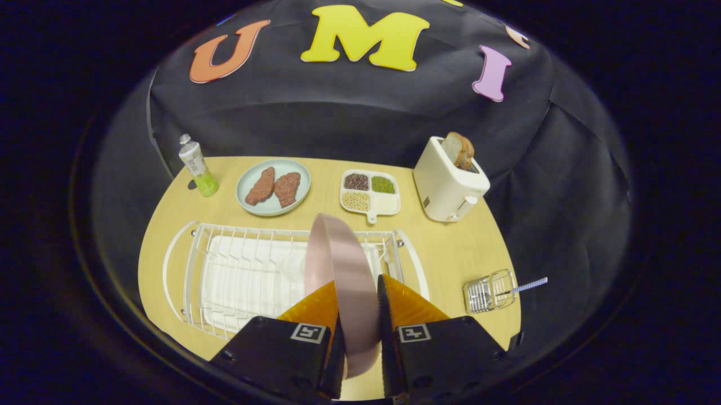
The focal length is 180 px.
1. Depth reading at the spot at (477, 310)?
Roughly 11.1 inches.
2. How far from the camera would you say the spot at (452, 271) is?
Roughly 15.1 inches.
3. Is the spot at (310, 218) further back in the scene than the spot at (329, 152)? (Y/N)
N.
4. Where along the depth axis is the spot at (392, 100), counting from the camera?
Roughly 19.1 inches.
5. Report the depth value at the spot at (468, 257).
Roughly 16.3 inches.
